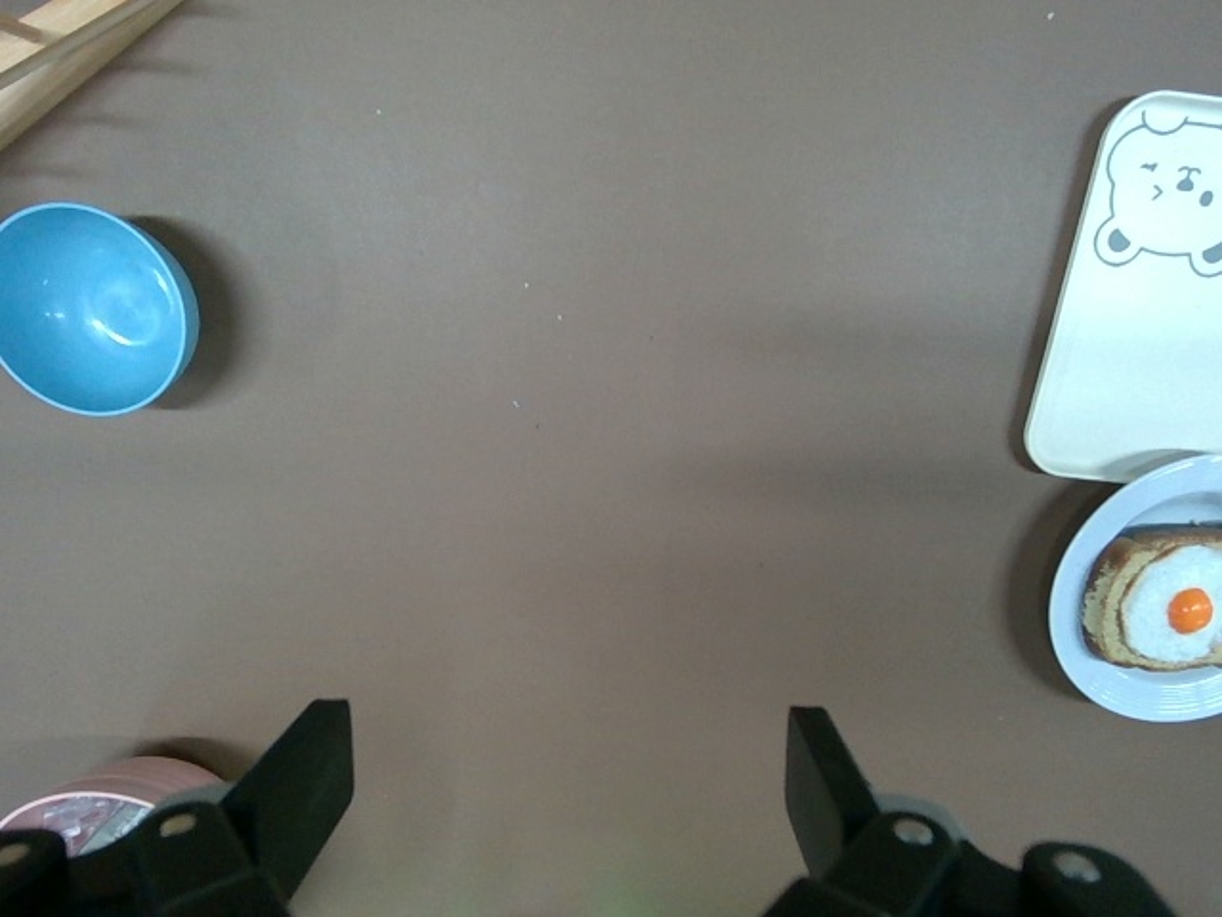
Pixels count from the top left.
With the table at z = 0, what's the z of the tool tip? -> ~39.9 cm.
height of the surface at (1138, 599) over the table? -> ~5.0 cm.
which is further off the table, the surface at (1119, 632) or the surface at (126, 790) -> The surface at (126, 790).
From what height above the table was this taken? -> ~54.2 cm.
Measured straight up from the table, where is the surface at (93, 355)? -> ~2.0 cm.
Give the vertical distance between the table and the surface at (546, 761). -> ~0.0 cm.
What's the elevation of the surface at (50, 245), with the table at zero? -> ~3.4 cm.
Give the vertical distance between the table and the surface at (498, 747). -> ~0.0 cm.
